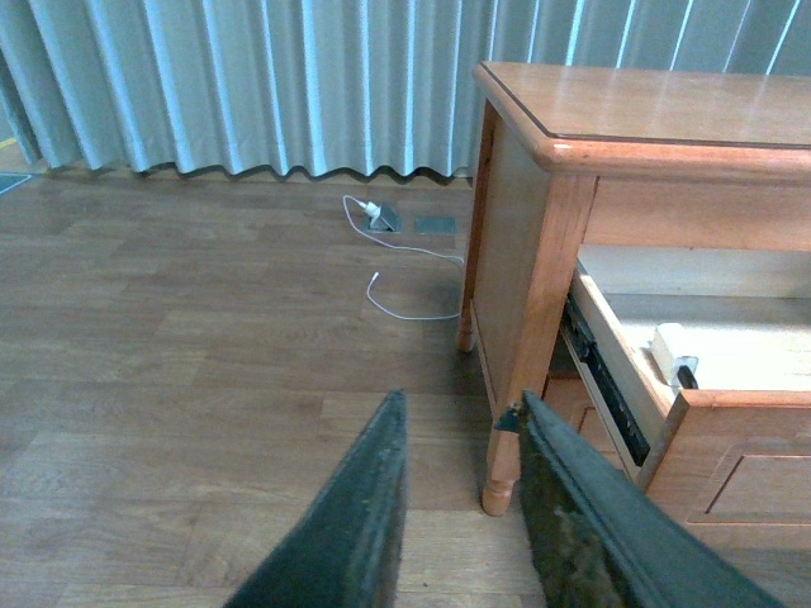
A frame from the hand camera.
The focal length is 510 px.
(1) Given the gripper's current pointing direction, how far ahead of the fingertips is the charger at x=670, y=351? No need to be exact.
Solution: ~28 centimetres.
(2) In this picture, the charger at x=670, y=351 is left of the gripper or right?
Solution: Right.
